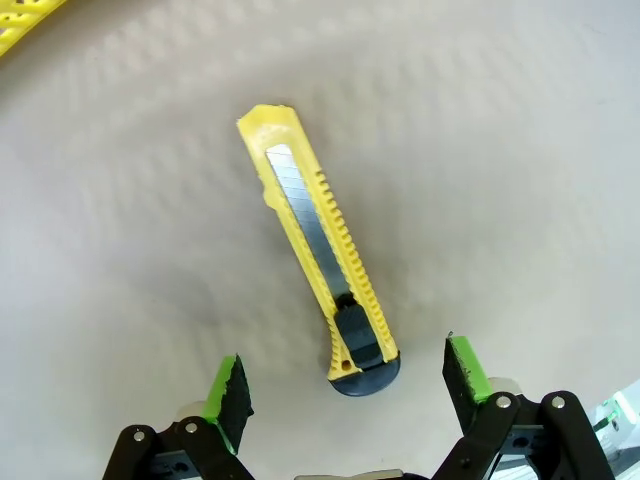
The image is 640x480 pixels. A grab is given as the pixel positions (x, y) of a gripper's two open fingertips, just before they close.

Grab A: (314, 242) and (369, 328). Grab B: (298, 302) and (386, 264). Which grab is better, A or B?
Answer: B

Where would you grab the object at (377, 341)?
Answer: [[282, 280], [386, 251]]

